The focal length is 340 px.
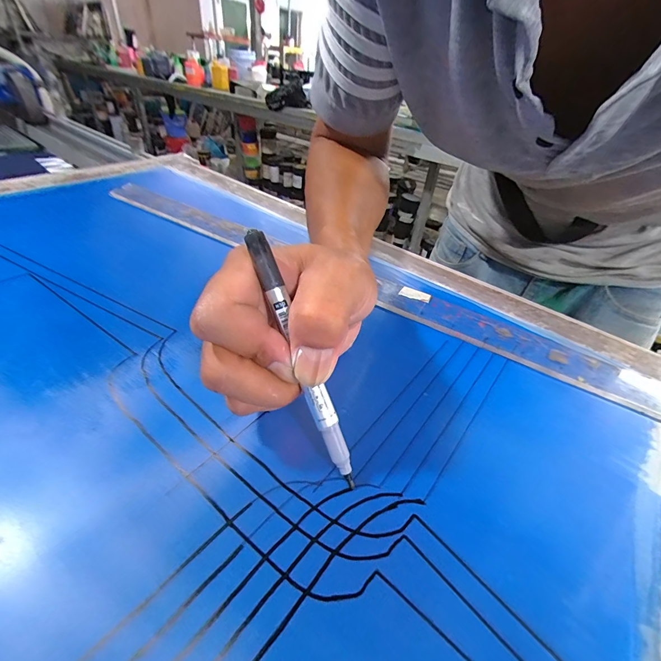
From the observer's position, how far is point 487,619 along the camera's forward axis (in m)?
0.134

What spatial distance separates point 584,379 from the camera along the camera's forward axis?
23.3 cm

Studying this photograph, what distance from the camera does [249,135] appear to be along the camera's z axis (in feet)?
6.250

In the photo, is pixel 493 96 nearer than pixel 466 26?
No

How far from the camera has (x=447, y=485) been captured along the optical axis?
6.73 inches

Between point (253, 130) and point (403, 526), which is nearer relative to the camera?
point (403, 526)

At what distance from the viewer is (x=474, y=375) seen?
0.230 metres

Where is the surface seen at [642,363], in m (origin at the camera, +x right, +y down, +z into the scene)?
(0.227, 0.024, 0.250)

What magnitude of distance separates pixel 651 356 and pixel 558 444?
0.130 meters

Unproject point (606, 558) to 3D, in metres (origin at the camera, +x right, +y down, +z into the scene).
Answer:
(0.123, 0.101, 0.152)

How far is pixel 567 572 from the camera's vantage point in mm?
147

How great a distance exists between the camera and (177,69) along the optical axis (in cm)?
190.2

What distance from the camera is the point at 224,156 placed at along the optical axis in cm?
235.9

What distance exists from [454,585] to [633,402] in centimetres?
17.4

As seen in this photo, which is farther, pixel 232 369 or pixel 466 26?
pixel 466 26

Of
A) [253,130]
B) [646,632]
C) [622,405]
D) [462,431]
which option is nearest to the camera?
[646,632]

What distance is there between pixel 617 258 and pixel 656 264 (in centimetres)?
4.3

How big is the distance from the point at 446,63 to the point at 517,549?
0.296 meters

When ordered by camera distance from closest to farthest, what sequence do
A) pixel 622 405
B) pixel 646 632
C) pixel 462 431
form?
pixel 646 632 < pixel 462 431 < pixel 622 405

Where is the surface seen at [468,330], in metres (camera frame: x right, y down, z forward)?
(0.105, 0.000, 0.261)

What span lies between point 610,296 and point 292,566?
19.67 inches

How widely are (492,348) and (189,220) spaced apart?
31.1cm

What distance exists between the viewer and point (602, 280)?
43.5cm
